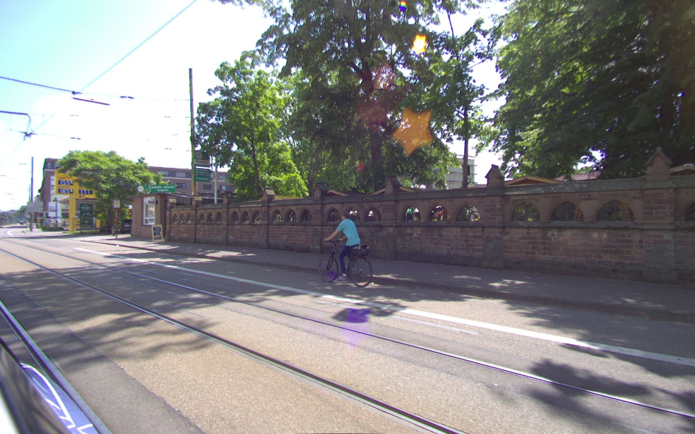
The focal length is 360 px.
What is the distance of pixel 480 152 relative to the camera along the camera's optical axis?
32.2 metres

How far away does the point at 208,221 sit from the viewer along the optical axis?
20851 millimetres

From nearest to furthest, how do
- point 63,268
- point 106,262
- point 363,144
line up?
1. point 63,268
2. point 106,262
3. point 363,144

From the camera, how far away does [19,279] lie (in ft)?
29.9

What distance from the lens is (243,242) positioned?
59.5 feet

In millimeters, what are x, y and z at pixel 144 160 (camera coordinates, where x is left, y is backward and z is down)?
(22883, -41800, -6200)

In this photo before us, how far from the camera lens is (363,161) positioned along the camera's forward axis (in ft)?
66.6

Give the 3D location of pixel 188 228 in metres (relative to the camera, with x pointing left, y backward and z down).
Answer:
(9.37, -22.06, 0.73)

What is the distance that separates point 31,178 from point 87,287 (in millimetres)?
63512

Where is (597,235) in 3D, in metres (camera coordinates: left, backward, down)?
(-6.01, -8.51, 0.45)

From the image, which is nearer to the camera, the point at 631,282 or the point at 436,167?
the point at 631,282

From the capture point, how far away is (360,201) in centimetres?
1322

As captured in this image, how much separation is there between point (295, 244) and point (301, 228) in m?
0.75

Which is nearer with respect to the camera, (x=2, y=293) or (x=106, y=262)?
(x=2, y=293)

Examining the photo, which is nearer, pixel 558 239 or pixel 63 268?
pixel 558 239

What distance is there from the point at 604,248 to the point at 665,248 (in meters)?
1.05

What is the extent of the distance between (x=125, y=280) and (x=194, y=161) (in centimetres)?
1557

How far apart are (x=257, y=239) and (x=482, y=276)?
1121 cm

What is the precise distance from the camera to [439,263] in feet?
36.4

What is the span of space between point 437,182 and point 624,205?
9.52 metres

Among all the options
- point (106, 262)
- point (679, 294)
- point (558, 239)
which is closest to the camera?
point (679, 294)

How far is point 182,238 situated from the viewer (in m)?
22.6

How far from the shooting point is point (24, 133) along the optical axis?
17257 millimetres
